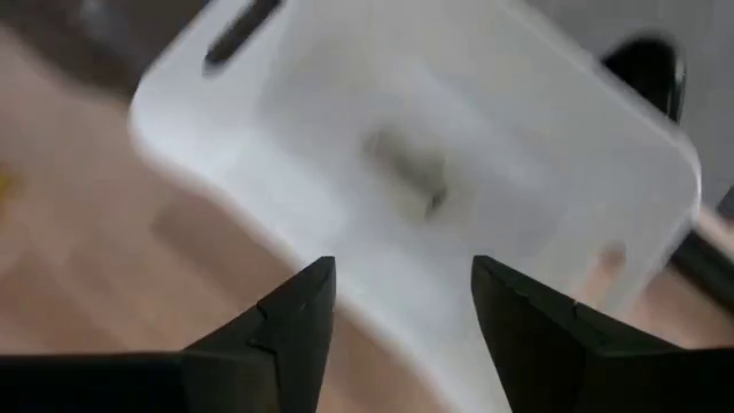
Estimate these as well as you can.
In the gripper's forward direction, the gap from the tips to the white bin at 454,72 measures 13.3 cm.
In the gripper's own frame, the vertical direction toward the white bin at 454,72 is up.
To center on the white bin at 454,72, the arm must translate right.
